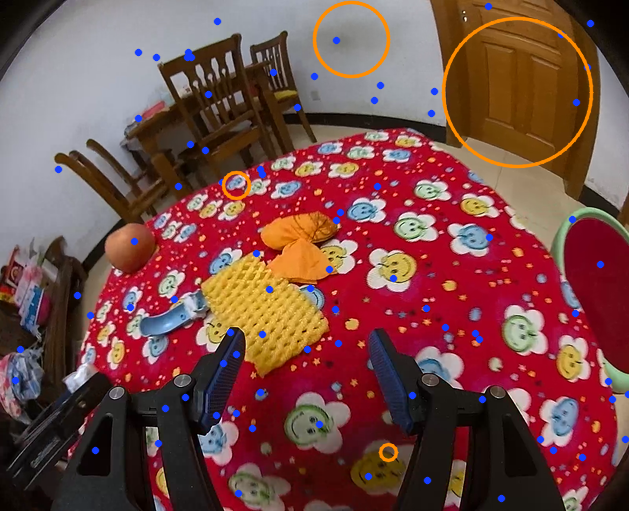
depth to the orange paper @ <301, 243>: 0.187 metres.
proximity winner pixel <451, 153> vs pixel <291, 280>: Pixel <291, 280>.
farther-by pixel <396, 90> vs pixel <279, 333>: 1.074 metres.
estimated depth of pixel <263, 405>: 0.133 metres.
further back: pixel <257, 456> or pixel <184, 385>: Pixel <257, 456>.
